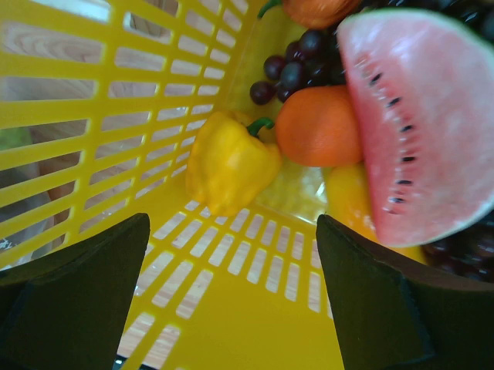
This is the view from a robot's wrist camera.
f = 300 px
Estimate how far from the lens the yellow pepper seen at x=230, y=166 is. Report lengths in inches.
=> approximately 8.9in
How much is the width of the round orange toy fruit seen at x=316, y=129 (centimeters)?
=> approximately 5.8cm
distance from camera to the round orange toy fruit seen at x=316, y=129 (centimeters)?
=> approximately 20.5cm
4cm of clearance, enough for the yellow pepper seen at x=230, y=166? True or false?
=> false
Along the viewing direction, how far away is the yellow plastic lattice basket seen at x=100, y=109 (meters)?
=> approximately 0.135m
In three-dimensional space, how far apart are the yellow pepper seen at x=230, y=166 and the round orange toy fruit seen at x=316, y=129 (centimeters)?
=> approximately 6.8cm
